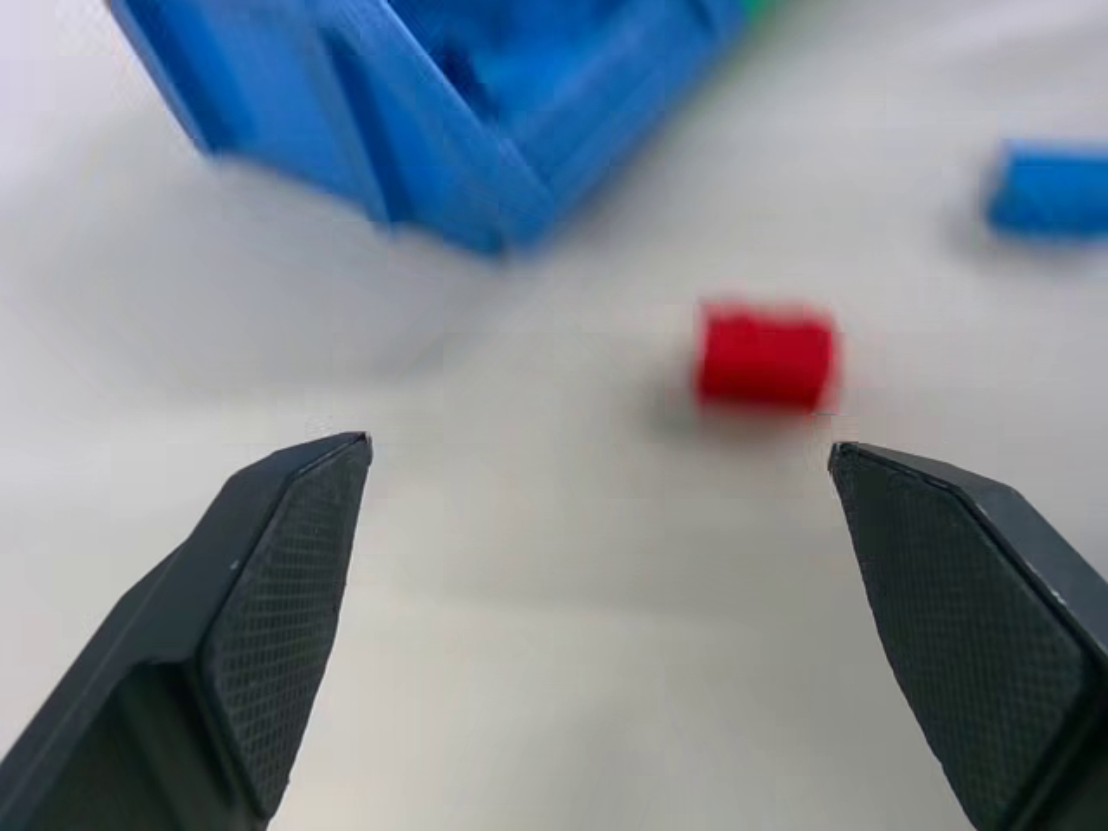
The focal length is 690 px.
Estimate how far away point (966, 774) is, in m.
0.07
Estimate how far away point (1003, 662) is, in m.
0.07
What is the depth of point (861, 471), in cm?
9.5
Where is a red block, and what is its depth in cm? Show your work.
Pixel: (766, 355)
Opposite edges: (697, 354), (841, 362)
Size in the image = sqrt((841 - 697)^2 + (362 - 354)^2) = 144 px
Physical size ≈ 3.2 cm
Distance = focal length * physical size / size in the image = 690 * 3.2 / 144 = 15.3 cm
